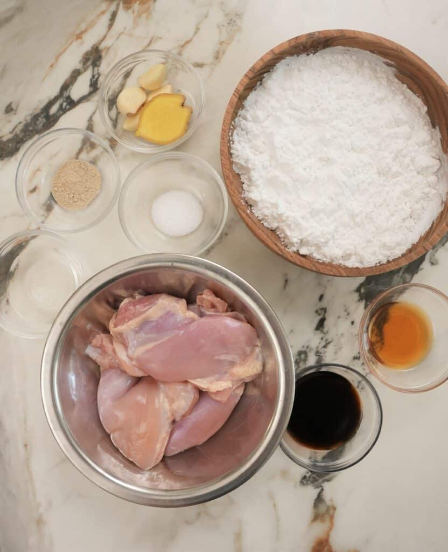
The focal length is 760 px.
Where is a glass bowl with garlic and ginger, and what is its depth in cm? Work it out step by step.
Position in the image: (152, 100)
Opposite edges: (106, 128), (197, 74)
Size in the image = sqrt((197 - 106)^2 + (128 - 74)^2) = 106 px
Actual size: about 8.6 cm
Distance = focal length * actual size / size in the image = 760 * 8.6 / 106 = 61.7 cm
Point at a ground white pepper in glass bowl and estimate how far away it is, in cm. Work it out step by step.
Position in the image: (66, 197)
Opposite edges: (29, 217), (106, 142)
Size in the image = sqrt((106 - 29)^2 + (217 - 142)^2) = 107 px
Actual size: about 8.9 cm
Distance = focal length * actual size / size in the image = 760 * 8.9 / 107 = 63.2 cm
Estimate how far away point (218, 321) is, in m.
0.543
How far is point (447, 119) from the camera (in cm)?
57.5
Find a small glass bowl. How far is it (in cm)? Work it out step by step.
Position in the image: (163, 183)
Opposite edges: (118, 211), (226, 192)
Size in the image = sqrt((226 - 118)^2 + (211 - 192)^2) = 110 px
Actual size: about 9.1 cm
Distance = focal length * actual size / size in the image = 760 * 9.1 / 110 = 62.9 cm
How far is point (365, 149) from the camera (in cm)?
57.5
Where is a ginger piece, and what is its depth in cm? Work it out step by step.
Position in the image: (163, 118)
Opposite edges: (140, 137), (184, 99)
Size in the image = sqrt((184 - 140)^2 + (137 - 99)^2) = 58 px
Actual size: about 4.7 cm
Distance = focal length * actual size / size in the image = 760 * 4.7 / 58 = 61.6 cm
